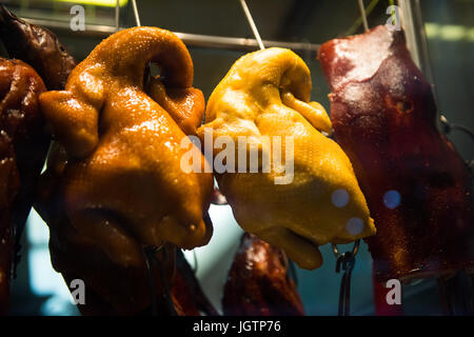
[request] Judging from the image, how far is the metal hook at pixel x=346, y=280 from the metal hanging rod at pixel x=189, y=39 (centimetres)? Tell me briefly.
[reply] The distance is about 45.5 centimetres.
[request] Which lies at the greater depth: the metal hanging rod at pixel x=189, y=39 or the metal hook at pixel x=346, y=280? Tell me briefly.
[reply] It would be the metal hanging rod.
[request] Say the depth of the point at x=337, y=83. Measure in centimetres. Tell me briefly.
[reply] Its depth is about 92.3 centimetres.
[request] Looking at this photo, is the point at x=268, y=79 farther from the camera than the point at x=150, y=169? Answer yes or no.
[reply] yes
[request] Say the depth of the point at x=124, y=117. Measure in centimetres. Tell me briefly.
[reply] 67.8 centimetres or so.
